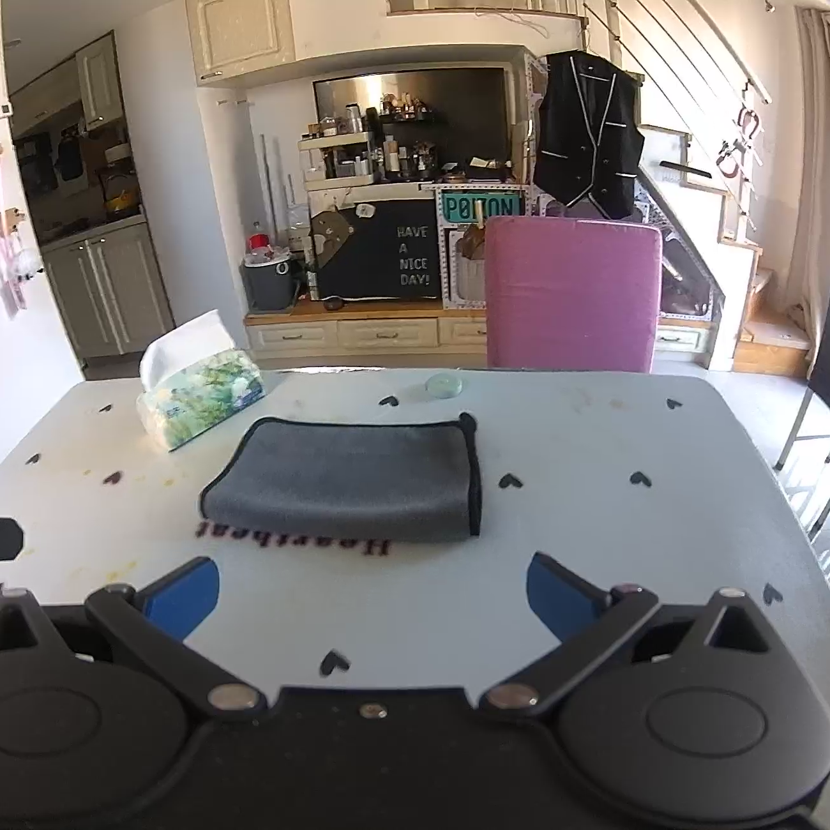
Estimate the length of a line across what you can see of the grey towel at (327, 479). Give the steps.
Actual size ≈ 30.7 cm
Edge pixels: (211, 482), (479, 477)
Apparent size = √((479 - 211)² + (482 - 477)²) = 268 px
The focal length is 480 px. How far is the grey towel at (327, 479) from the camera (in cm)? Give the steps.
Depth = focal length · actual size / apparent size = 480 · 30.7 / 268 = 55.0 cm
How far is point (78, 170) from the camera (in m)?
2.34
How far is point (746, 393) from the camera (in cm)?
187.6
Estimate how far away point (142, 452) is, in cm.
64.5
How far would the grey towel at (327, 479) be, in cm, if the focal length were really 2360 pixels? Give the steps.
Depth = focal length · actual size / apparent size = 2360 · 30.7 / 268 = 270.3 cm
